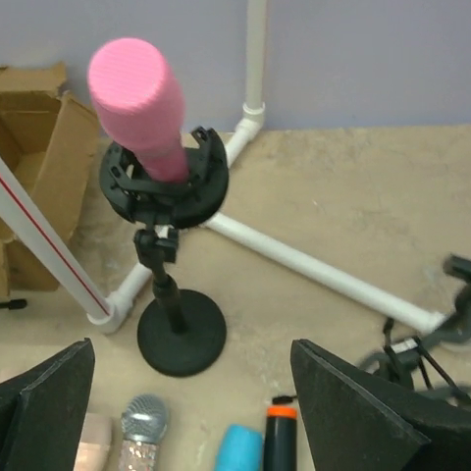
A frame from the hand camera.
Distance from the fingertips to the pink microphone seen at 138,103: 11.0 centimetres.
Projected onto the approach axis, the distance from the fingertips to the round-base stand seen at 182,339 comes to 21.5 centimetres.
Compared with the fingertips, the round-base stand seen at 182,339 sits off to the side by 1.5 centimetres to the left.
